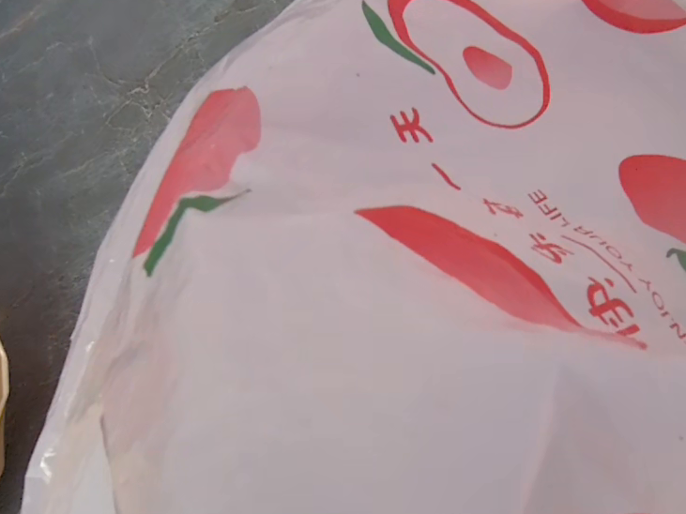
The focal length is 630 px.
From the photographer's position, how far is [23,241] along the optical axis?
407 millimetres

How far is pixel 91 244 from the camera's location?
0.389 metres

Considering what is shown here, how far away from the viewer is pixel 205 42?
392 mm

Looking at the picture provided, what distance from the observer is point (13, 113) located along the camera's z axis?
433mm
